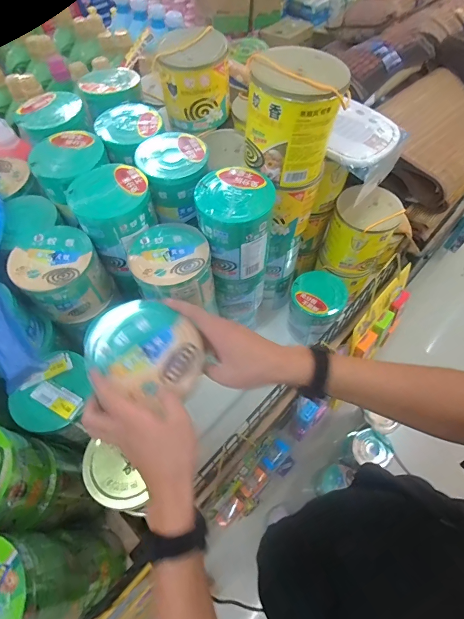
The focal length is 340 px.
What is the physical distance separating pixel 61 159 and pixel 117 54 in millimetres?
782

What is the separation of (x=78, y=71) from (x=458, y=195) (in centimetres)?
130.1

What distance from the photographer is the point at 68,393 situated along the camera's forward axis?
0.555m

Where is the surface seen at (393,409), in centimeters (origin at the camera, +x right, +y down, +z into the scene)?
(18.1, 11.2, 37.7)

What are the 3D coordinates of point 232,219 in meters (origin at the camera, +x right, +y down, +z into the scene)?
(0.001, -0.145, 0.543)

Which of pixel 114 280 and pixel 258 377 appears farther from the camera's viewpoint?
pixel 114 280

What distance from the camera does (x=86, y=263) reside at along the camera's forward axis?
562mm

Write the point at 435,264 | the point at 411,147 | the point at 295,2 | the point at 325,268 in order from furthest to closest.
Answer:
the point at 435,264 → the point at 295,2 → the point at 411,147 → the point at 325,268

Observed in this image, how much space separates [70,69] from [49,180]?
869 mm

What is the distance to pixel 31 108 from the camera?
66.9cm

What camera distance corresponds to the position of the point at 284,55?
0.533 metres

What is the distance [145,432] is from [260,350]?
15.5 centimetres

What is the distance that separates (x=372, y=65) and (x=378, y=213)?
550 mm

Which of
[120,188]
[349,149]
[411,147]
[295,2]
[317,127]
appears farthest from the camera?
[295,2]

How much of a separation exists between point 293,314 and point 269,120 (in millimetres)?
469

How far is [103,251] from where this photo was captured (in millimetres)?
600

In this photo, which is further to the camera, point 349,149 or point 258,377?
point 349,149

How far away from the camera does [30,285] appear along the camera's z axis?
0.531 m

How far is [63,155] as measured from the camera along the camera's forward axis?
0.610 m

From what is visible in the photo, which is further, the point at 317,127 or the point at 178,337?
the point at 317,127

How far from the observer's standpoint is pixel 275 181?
0.579m

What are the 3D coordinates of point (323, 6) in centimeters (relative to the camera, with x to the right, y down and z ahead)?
(38.0, -126.1, 140.2)

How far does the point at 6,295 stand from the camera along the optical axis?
0.526m
